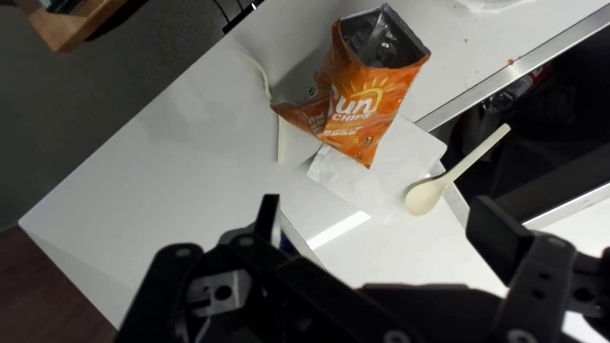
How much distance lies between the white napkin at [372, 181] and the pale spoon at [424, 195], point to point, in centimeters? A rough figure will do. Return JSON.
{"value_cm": 6}
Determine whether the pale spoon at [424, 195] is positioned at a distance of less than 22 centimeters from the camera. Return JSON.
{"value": false}
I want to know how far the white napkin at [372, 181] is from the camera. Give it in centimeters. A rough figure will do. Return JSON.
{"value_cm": 42}
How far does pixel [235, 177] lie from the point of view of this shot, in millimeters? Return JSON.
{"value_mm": 457}
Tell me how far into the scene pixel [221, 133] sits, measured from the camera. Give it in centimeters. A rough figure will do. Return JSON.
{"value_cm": 44}
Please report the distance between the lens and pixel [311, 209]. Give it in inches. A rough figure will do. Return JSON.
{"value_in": 18}
